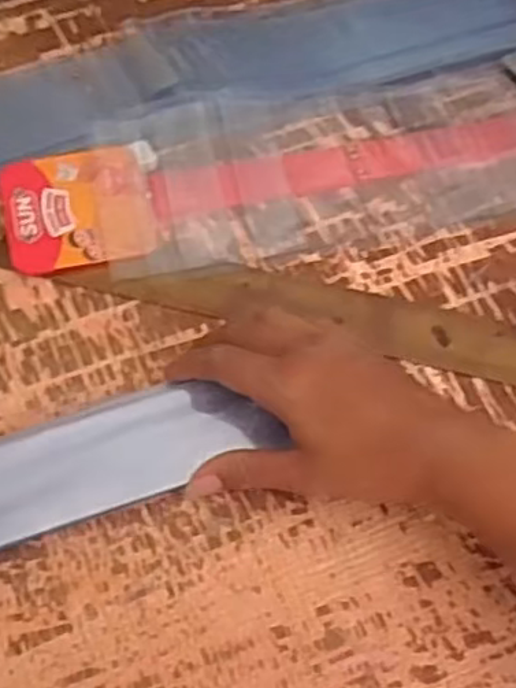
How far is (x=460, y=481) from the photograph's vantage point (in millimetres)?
398

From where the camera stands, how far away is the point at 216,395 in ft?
1.556

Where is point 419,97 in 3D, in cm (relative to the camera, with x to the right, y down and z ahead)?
(12.4, -18.6, 68.7)

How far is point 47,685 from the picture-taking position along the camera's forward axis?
38.6 cm

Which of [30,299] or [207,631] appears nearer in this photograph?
[207,631]

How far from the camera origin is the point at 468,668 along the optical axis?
1.316 ft

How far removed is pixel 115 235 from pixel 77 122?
0.116 m

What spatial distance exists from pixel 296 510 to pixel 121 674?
0.442ft

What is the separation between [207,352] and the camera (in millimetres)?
449

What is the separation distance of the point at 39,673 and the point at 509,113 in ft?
1.750

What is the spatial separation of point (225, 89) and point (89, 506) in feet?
1.145

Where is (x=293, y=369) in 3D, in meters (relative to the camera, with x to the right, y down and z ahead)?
(0.018, 0.015, 0.424)

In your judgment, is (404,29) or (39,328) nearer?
(39,328)

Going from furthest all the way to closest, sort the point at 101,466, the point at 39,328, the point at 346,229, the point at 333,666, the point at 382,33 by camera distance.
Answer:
the point at 382,33, the point at 346,229, the point at 39,328, the point at 101,466, the point at 333,666

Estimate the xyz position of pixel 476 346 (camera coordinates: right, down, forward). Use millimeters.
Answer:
(138, 4, 530)

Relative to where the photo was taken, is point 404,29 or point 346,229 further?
point 404,29

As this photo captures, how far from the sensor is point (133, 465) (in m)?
0.458

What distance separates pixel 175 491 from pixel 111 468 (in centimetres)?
4.0

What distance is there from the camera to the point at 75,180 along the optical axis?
601 millimetres

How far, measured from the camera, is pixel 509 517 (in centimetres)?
38.5

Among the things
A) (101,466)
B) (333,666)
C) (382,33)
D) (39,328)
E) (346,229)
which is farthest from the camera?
(382,33)

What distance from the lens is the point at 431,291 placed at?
1.838 feet

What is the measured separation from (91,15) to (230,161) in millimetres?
239
